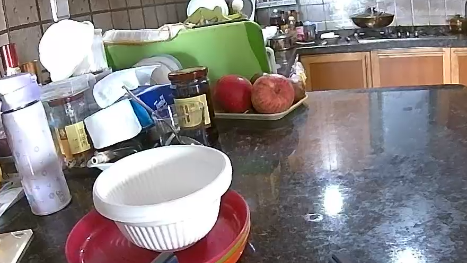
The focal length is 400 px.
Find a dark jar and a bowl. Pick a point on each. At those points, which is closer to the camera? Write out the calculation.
Dark jar: at (191, 88), depth ≈ 61.6 cm
Bowl: at (161, 217), depth ≈ 30.2 cm
Comparison: 30.2 < 61.6
Answer: bowl
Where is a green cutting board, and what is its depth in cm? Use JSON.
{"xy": [232, 47], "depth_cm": 86.9}
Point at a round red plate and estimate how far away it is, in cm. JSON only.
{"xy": [97, 251], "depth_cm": 37.3}
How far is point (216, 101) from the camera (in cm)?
76.8
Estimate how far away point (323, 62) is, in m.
2.670
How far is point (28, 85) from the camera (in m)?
0.447
